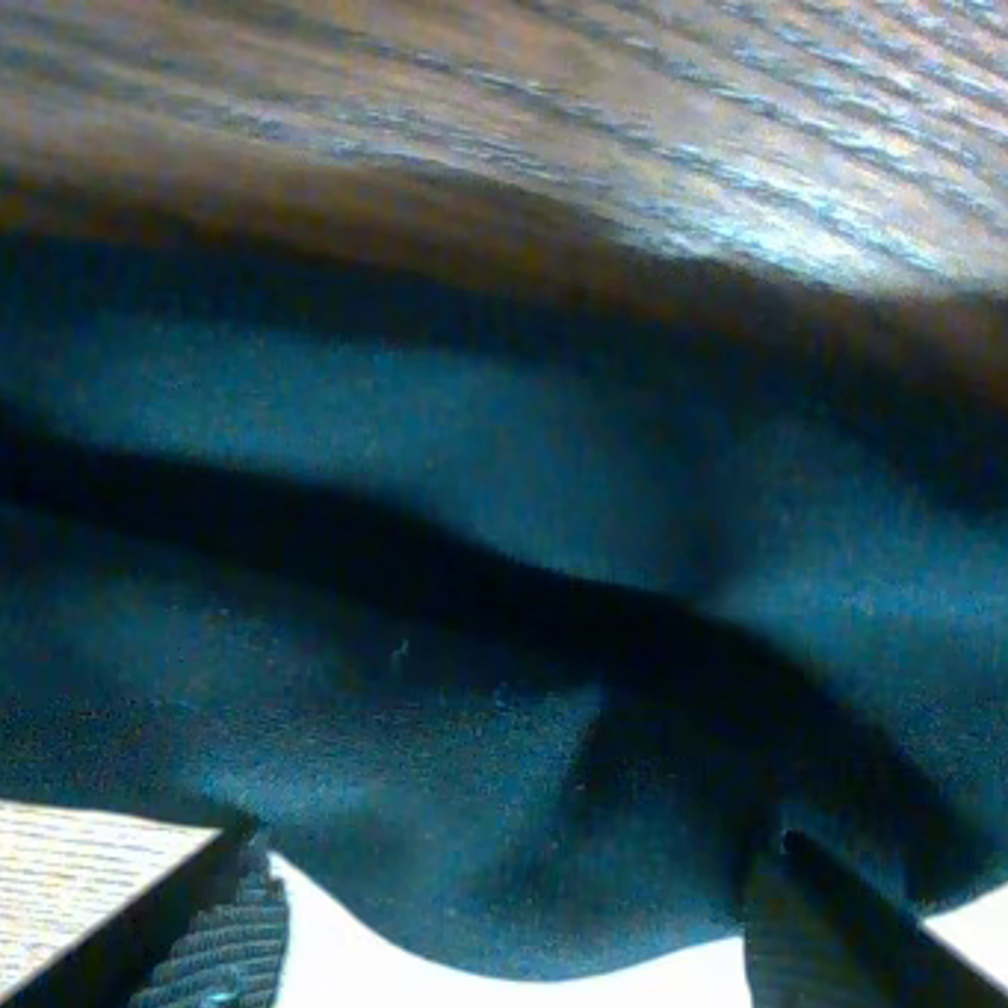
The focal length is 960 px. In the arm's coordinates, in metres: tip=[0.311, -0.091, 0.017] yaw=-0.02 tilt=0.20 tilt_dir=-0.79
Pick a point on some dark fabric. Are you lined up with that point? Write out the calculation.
Dark fabric: pixel (509, 589)
Spot straight below the gripper: (509, 880)
Gap right in the picture ≈ 0.001 m
Gap up in the picture ≈ 0.026 m
Picture right, in the arm's axes = (cos(yaw), sin(yaw)) = (cos(-0.02), sin(-0.02)) = (1.000, -0.020)
Picture up, in the arm's axes = (-sin(yaw), cos(yaw)) = (0.020, 1.000)
Move = gap right × picture right + gap up × picture up = 0.001 × (1.000, -0.020) + 0.026 × (0.020, 1.000) = (0.002, 0.026) m
Target = tip + move = (0.311, -0.091) + (0.002, 0.026) = (0.313, -0.065) m
Length of the move = √(0.002² + 0.026²) = 0.026 m
Lined up (within 0.02 m)? 0.026 ≥ 0.02, so no
